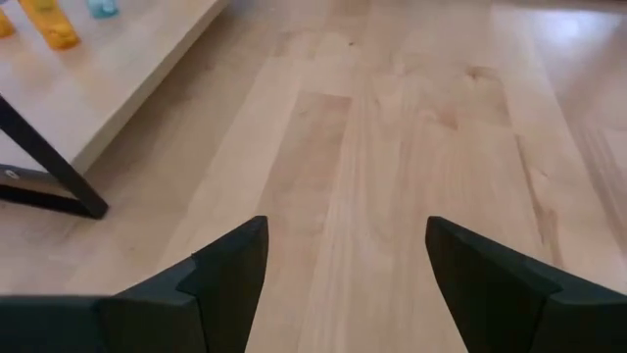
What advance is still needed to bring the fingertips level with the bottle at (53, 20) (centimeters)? Approximately 17.4 cm.
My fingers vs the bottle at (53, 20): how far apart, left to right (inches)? Left: 8.4 in.
